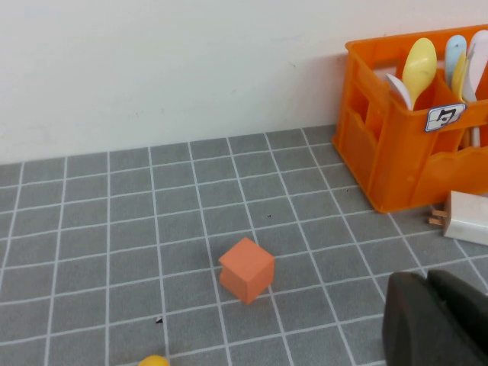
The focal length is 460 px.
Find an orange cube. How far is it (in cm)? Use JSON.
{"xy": [247, 269], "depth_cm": 41.3}
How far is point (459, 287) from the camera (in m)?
0.100
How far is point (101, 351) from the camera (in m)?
0.400
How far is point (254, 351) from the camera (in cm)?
39.8
